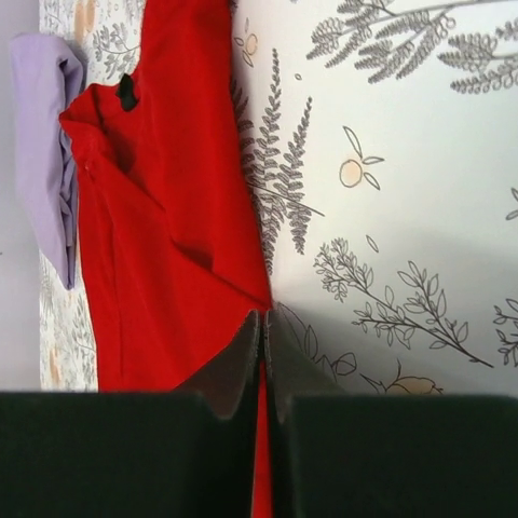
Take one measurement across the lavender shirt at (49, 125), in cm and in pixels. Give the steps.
Real size ≈ 22.7 cm
Edges: (45, 35), (56, 270)
Size in pixels = √((56 − 45)² + (270 − 35)²) = 235 px
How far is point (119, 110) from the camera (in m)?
0.272
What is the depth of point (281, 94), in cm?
14.5
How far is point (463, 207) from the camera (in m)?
0.095
